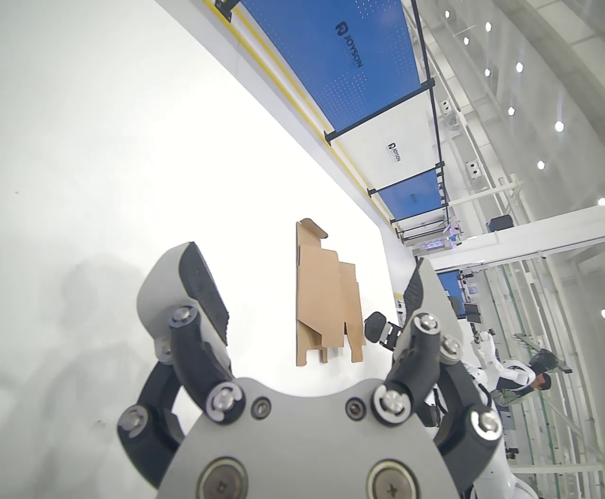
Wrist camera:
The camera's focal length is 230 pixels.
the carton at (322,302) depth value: 35.6 cm
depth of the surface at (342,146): 268.0 cm
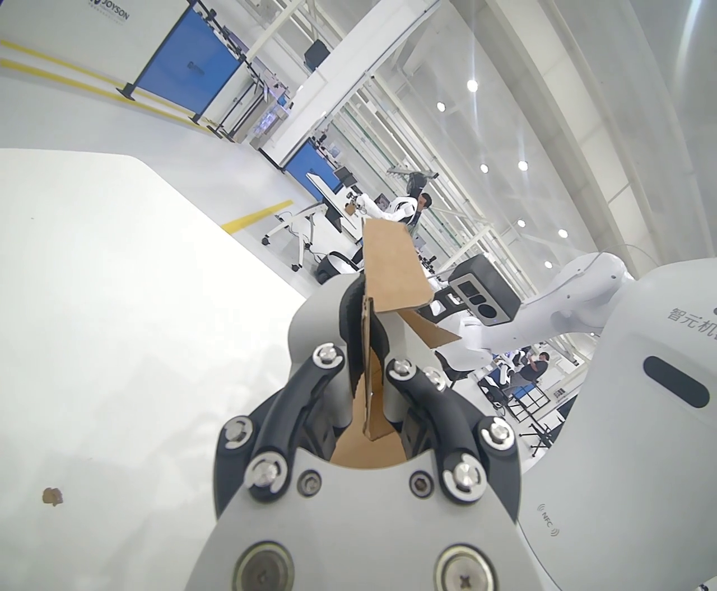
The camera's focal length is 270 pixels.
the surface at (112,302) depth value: 29.6 cm
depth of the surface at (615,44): 244.7 cm
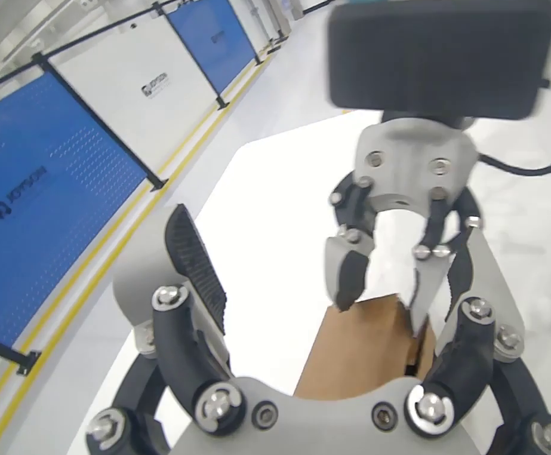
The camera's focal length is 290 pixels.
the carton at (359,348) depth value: 18.0 cm
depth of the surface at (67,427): 128.5 cm
